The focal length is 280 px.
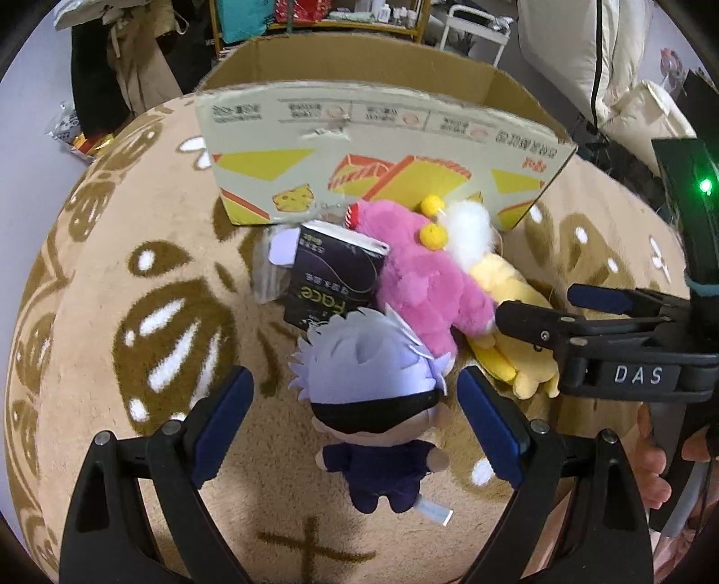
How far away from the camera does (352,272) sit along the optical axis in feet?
0.457

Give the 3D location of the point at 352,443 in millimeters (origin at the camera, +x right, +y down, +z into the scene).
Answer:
(-2, 75, 124)

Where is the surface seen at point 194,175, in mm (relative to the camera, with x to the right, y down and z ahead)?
(-153, -111, 214)

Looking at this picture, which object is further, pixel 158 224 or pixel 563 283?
pixel 563 283

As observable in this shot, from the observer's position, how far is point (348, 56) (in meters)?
0.183

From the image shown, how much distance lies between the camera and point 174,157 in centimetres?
22.8

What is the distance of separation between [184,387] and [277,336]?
7.5cm

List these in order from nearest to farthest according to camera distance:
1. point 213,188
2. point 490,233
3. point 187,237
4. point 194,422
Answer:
point 194,422 → point 490,233 → point 187,237 → point 213,188

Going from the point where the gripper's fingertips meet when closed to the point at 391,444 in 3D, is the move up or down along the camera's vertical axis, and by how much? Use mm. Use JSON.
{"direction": "down", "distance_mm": 38}

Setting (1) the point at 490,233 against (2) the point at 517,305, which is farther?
(1) the point at 490,233

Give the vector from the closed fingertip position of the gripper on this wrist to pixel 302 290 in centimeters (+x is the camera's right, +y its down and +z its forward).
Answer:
(-2.9, -3.6, 2.2)

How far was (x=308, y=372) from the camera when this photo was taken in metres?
0.137

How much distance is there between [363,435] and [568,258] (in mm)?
268

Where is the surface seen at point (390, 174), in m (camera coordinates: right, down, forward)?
(0.022, -0.074, 0.160)

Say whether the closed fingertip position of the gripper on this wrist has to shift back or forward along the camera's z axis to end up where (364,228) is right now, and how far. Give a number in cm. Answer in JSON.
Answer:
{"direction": "forward", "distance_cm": 2.7}

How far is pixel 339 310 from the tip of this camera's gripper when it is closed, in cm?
3.4

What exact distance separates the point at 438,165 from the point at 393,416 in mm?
144

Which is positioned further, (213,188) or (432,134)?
(213,188)

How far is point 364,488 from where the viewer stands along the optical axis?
115mm

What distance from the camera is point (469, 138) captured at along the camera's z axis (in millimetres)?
132

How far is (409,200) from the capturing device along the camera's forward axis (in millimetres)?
184

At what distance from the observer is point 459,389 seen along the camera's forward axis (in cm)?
10.6

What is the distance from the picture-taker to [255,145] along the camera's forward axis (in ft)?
0.426

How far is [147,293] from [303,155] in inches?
5.92

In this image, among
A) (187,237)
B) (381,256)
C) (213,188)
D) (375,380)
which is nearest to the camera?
(375,380)

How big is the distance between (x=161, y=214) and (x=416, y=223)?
21.1cm

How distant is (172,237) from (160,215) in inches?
1.42
